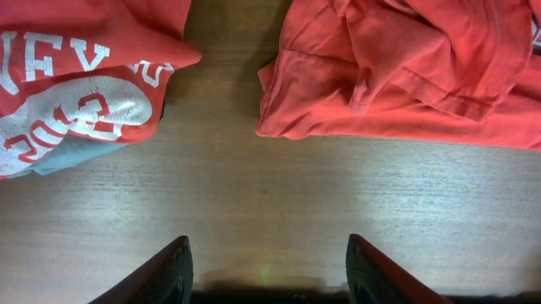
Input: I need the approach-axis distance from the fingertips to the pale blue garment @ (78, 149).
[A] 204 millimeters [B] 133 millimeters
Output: B
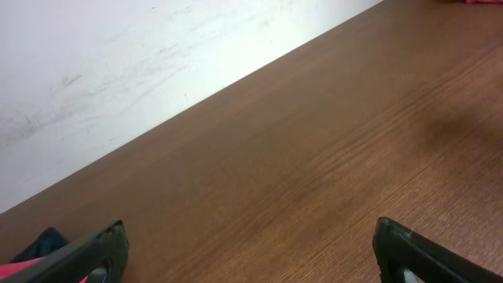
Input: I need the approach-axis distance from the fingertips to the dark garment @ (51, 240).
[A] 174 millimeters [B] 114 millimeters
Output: A
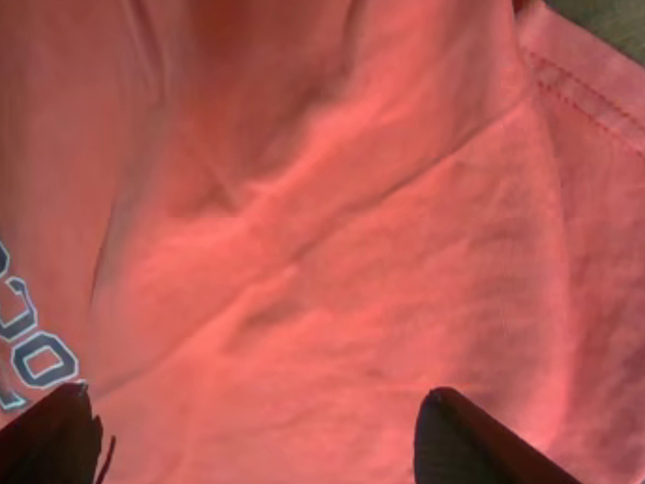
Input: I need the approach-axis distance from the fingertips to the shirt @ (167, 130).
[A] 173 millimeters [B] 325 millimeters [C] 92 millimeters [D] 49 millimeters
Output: A
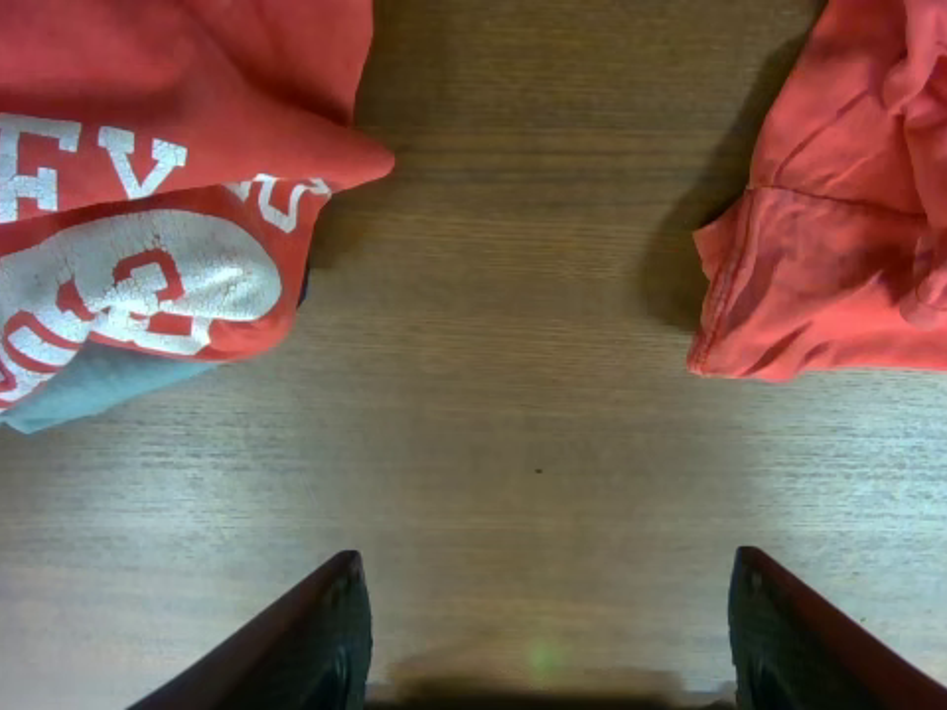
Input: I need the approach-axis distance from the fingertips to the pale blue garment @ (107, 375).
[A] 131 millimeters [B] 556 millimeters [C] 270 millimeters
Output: A
